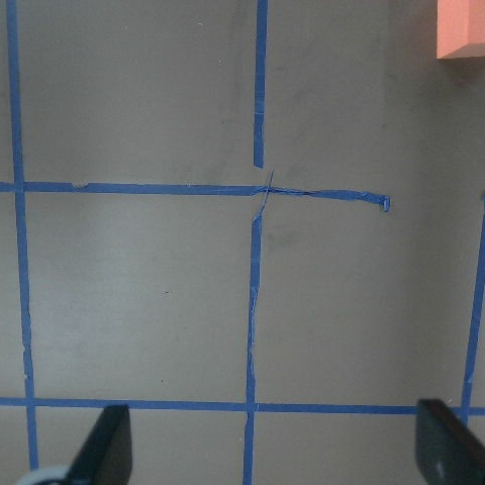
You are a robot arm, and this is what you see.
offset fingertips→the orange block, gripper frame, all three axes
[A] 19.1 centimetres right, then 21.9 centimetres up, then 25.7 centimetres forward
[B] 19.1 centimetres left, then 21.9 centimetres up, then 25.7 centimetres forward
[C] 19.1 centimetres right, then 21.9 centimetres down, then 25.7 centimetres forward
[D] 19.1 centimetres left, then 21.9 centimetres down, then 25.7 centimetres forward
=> A
